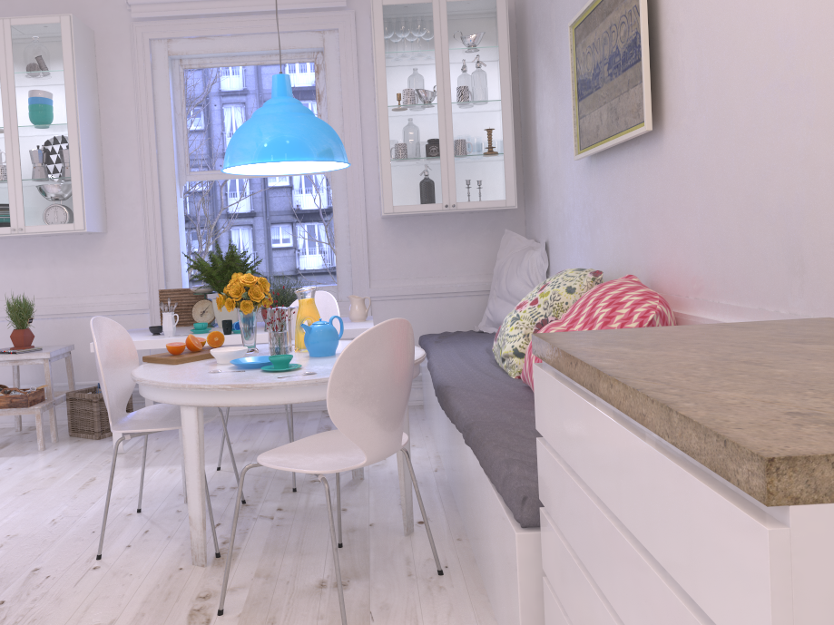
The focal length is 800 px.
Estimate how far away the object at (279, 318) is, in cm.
317.6
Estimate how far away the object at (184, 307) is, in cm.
499.0
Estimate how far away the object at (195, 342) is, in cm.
338.1
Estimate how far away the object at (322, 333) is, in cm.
320.6
